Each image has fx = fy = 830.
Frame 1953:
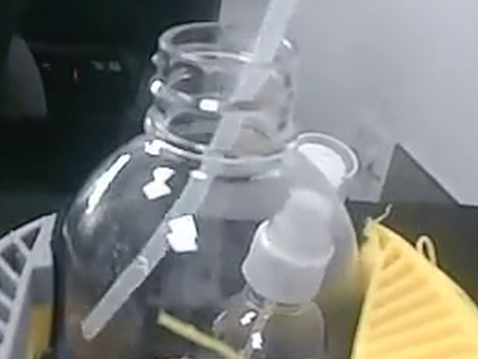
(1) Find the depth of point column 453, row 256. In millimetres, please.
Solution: around 528 mm
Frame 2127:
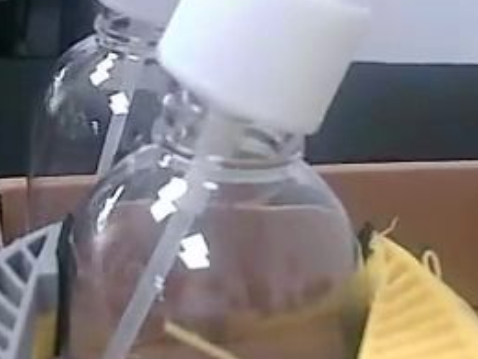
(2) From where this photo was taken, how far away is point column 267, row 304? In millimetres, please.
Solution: around 112 mm
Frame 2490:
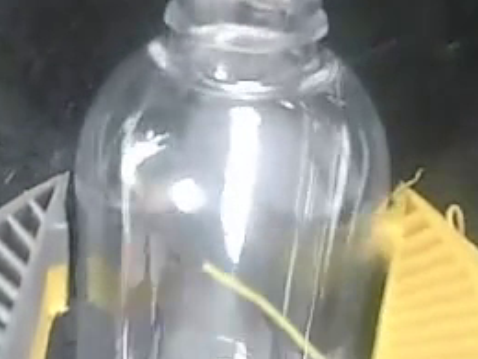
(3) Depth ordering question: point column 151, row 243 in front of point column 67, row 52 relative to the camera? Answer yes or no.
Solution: yes
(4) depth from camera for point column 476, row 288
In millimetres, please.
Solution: around 110 mm
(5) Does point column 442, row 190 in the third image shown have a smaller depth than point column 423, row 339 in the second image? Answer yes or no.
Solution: no
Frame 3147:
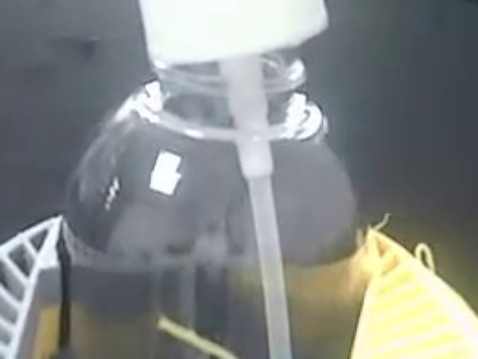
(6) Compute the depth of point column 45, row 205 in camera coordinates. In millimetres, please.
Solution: around 284 mm
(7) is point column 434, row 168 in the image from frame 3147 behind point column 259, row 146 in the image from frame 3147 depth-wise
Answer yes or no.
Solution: yes
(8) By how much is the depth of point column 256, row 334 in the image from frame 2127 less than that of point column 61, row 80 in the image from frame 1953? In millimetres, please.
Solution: 1731 mm
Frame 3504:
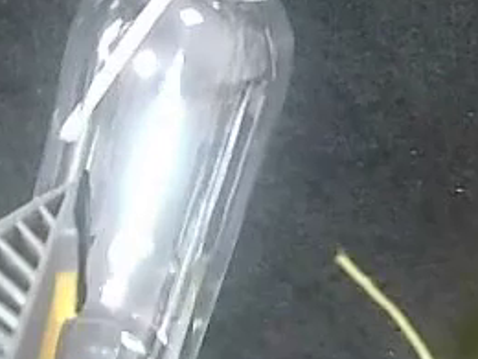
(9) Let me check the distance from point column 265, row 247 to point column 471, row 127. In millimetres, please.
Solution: around 52 mm
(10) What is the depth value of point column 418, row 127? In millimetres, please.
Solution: around 177 mm
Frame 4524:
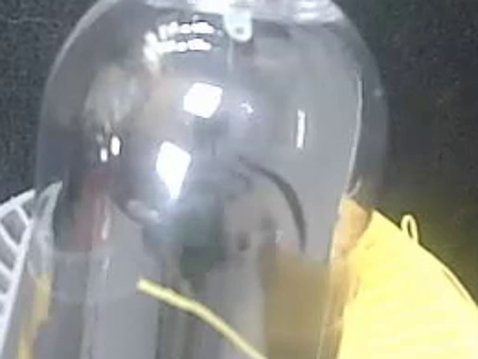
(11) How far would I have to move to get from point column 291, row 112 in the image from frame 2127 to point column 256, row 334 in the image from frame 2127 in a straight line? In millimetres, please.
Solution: around 29 mm
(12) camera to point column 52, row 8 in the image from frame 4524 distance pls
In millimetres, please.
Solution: around 171 mm
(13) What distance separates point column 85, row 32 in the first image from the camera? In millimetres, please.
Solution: around 1881 mm
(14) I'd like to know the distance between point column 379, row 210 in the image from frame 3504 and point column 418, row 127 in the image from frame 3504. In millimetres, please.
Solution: around 21 mm
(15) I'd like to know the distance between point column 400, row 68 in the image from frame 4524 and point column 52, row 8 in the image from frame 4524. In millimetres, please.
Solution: around 76 mm
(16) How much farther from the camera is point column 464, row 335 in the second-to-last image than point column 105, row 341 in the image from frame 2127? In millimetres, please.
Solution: 88 mm
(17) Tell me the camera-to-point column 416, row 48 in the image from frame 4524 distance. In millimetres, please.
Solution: around 182 mm
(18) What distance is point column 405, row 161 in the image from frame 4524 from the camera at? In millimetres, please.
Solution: around 186 mm
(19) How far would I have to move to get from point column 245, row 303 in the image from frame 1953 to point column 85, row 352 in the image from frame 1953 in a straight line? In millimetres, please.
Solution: around 25 mm
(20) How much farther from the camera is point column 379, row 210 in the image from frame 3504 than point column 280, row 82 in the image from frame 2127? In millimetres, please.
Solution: 84 mm
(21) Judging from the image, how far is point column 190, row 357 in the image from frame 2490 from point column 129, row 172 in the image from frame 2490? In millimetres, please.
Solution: around 25 mm
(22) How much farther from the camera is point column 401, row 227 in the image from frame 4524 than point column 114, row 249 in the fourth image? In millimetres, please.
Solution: 83 mm
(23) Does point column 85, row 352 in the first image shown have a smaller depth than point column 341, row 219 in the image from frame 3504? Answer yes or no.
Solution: yes
